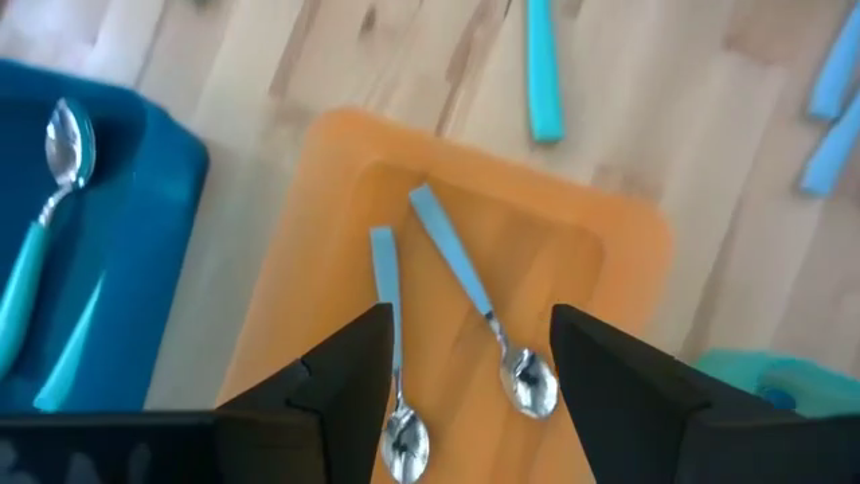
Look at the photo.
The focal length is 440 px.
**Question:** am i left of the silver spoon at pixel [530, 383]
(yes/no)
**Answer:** yes

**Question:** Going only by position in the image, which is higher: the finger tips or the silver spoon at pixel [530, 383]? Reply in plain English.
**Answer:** The finger tips are higher in the image.

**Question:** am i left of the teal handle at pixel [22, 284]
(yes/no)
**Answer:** no

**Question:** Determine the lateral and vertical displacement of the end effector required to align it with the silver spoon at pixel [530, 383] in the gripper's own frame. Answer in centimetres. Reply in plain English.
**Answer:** The alignment correction needed for the silver spoon at pixel [530, 383] in the tool frame is 4.7 centimetres right and 11.1 centimetres down.

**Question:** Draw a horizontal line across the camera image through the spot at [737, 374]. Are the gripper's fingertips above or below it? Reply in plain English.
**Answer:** The gripper's fingertips appear above the spot at [737, 374] in the camera image.

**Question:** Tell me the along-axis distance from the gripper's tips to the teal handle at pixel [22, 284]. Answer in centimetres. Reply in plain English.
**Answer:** Looking down the gripper's axis, the fingertips are behind the teal handle at pixel [22, 284] by 16.4 centimetres.

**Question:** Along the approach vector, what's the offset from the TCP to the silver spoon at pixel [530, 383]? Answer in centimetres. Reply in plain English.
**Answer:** Counting only the direction the gripper points, the silver spoon at pixel [530, 383] is ahead of the jaw tips by 12.0 centimetres.

